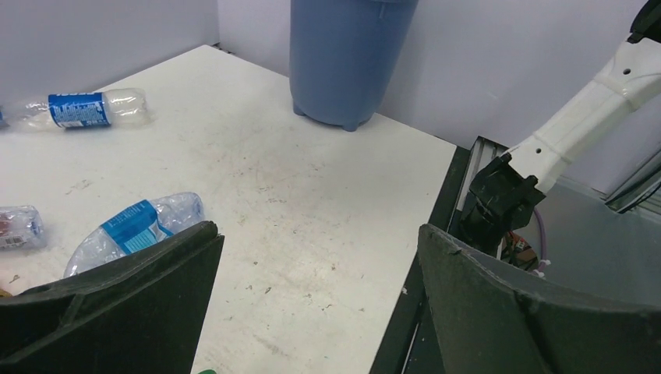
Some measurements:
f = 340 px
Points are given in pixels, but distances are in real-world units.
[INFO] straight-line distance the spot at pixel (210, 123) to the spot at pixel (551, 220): 26.6 inches
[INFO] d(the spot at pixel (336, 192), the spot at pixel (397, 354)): 10.7 inches
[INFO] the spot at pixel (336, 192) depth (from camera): 23.0 inches
